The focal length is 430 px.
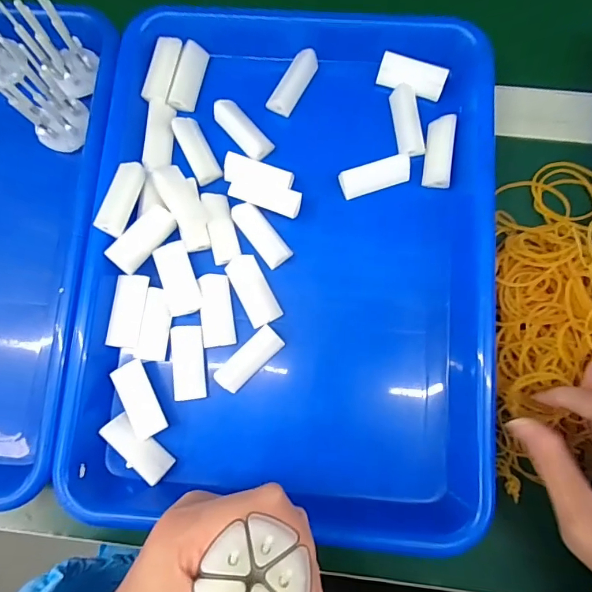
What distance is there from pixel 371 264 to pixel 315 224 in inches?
1.82

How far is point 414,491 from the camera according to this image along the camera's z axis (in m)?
0.264

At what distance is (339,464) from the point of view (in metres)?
0.272

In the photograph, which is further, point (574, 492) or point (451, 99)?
point (451, 99)

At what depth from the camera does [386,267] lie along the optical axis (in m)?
0.287

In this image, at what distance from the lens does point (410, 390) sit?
27.4 cm

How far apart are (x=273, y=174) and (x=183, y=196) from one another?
0.060 meters

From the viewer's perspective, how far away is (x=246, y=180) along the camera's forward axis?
0.914ft

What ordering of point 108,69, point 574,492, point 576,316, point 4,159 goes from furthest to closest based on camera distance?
1. point 4,159
2. point 108,69
3. point 576,316
4. point 574,492

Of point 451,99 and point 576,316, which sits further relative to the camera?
point 451,99

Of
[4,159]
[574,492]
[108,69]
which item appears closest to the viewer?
[574,492]

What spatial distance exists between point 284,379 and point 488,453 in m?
0.126

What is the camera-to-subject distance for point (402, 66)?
287 mm

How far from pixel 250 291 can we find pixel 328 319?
0.054m

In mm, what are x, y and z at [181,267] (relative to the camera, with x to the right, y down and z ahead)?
(-74, -18, 274)

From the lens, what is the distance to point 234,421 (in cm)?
27.3

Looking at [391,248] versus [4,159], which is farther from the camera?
[4,159]

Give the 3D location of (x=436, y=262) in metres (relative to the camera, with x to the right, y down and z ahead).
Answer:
(0.092, -0.022, 0.282)

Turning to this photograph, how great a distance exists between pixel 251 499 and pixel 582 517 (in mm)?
164

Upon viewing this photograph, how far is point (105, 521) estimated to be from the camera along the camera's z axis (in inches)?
9.95

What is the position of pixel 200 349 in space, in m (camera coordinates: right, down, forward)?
(-0.061, 0.034, 0.273)

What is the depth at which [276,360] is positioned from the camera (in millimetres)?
278
